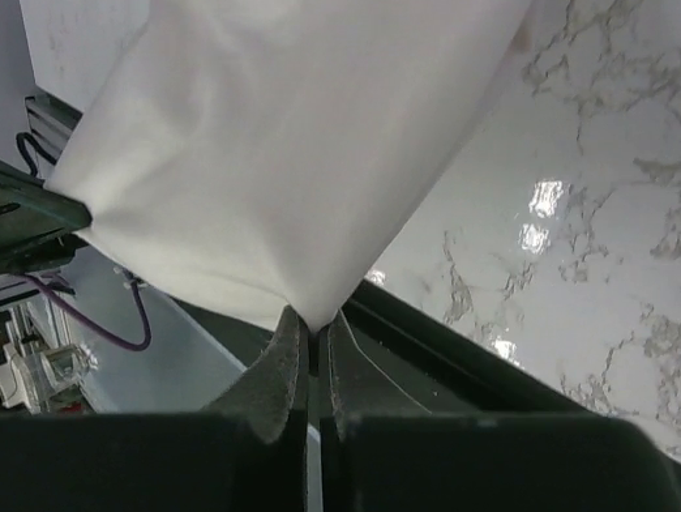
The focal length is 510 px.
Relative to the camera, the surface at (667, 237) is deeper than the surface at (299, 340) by 0.08 m.
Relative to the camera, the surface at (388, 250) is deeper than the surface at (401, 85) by 0.08 m.
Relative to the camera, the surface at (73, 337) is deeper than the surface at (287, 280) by 0.78 m.
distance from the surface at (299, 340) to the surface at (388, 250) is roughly 0.19 m
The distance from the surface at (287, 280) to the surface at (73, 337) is 0.93 m.
